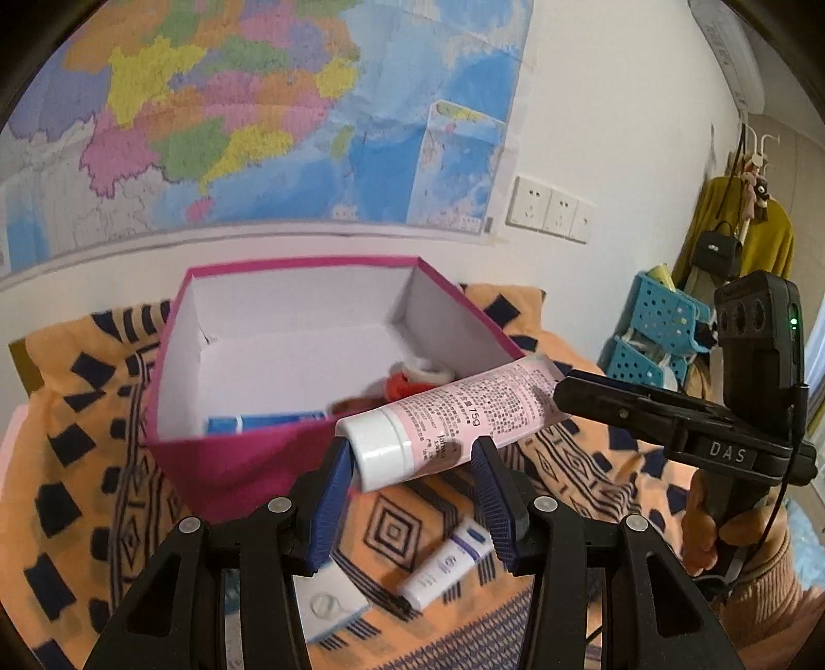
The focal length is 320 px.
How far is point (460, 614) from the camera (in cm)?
17.2
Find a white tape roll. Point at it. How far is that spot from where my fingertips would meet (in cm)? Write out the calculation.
Where the fingertips would meet: at (413, 445), depth ≈ 13.1 cm
White tape roll: at (442, 373), depth ≈ 36.4 cm
Ahead = object depth - fingertip depth = 36.4 - 13.1 = 23.3 cm
Right of the fingertips ≈ 3.3 cm
Down from the fingertips ≈ -2.3 cm
Distance = √(ahead² + right² + down²) = √(23.3² + 3.3² + (-2.3)²) = 23.6 cm
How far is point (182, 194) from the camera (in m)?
0.254
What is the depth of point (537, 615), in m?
0.042
